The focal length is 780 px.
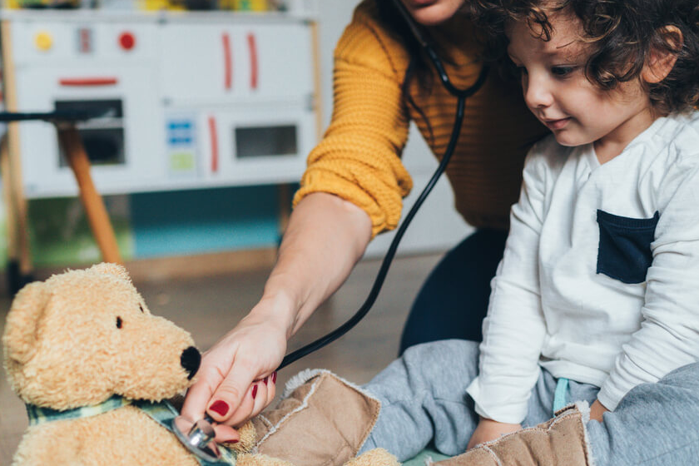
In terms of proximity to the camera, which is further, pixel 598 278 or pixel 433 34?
pixel 433 34

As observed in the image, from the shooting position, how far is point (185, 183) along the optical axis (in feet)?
7.94

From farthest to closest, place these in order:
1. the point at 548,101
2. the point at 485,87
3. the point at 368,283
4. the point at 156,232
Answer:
the point at 156,232 → the point at 368,283 → the point at 485,87 → the point at 548,101

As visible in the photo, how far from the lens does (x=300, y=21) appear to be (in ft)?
8.23

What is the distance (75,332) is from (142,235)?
2.22 metres

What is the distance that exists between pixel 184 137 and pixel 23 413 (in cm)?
135

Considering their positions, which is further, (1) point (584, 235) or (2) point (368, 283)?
(2) point (368, 283)

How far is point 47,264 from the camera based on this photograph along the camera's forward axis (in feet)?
8.43

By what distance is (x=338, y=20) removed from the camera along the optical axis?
2893 mm

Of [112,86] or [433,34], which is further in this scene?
[112,86]

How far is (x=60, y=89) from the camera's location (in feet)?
7.42

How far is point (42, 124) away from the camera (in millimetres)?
2260

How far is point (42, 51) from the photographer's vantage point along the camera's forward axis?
2.24 metres

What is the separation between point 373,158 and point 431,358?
0.25 m

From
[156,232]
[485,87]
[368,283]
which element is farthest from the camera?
[156,232]

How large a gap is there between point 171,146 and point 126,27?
0.37 meters

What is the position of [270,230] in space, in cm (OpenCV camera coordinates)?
(-29, -1, 287)

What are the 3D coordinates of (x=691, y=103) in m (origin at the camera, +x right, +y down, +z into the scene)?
(0.35, -0.13, 0.79)

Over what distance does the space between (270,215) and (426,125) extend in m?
1.82

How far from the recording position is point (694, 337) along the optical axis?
709 millimetres

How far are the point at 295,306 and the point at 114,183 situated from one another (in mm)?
1712

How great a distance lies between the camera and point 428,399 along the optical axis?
87 cm

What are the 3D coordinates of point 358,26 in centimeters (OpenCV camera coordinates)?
(1, -29, 109)
